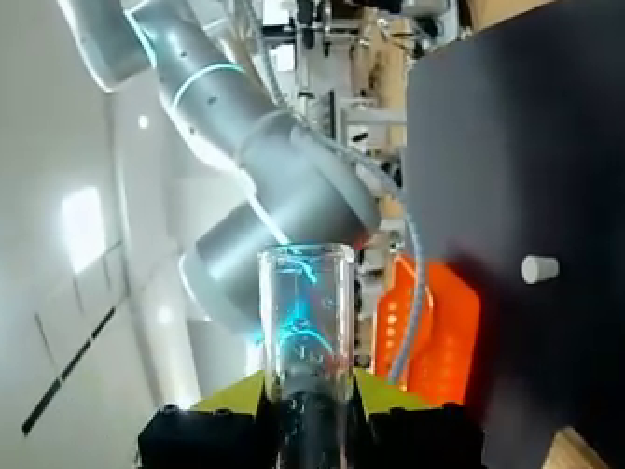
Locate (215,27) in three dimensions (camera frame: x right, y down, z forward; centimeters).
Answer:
(-39.0, -83.6, 141.3)

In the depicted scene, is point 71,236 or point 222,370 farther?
point 222,370

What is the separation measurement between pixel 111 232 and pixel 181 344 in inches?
93.20

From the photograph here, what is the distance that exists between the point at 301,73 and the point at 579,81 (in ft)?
14.971

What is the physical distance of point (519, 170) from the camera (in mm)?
327

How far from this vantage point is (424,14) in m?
1.794

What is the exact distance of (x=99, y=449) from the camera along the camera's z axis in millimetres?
2627

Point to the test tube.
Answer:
(306, 376)

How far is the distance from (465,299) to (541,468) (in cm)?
20.1

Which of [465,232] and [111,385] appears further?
[111,385]

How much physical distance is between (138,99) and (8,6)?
2329 millimetres

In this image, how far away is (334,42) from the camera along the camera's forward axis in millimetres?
4249

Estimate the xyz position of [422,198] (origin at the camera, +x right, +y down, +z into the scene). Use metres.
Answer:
(0.171, -0.054, 0.598)

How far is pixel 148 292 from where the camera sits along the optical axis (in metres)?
4.074

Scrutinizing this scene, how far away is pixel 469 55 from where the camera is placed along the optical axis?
39.5 centimetres

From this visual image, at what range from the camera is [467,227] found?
448 mm

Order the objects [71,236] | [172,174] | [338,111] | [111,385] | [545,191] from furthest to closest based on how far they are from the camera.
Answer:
[172,174], [111,385], [71,236], [338,111], [545,191]

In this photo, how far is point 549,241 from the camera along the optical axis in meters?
0.287
